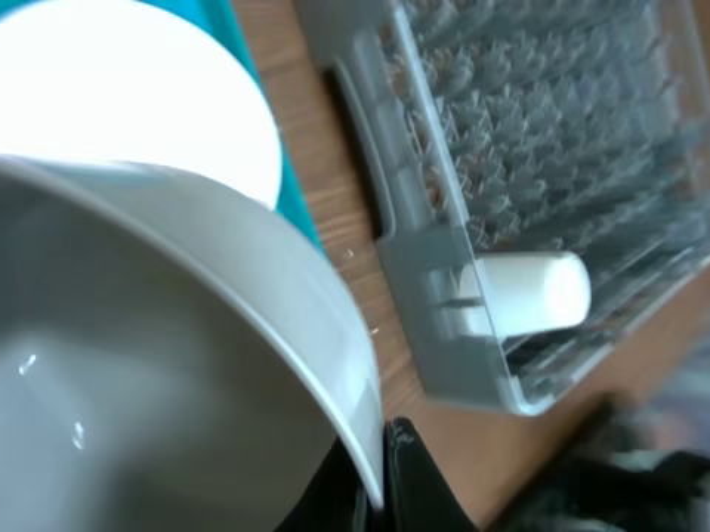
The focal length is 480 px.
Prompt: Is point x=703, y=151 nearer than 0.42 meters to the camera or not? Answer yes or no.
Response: No.

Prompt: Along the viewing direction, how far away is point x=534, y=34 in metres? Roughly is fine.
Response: 0.54

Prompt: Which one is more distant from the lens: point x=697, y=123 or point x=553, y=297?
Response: point x=697, y=123

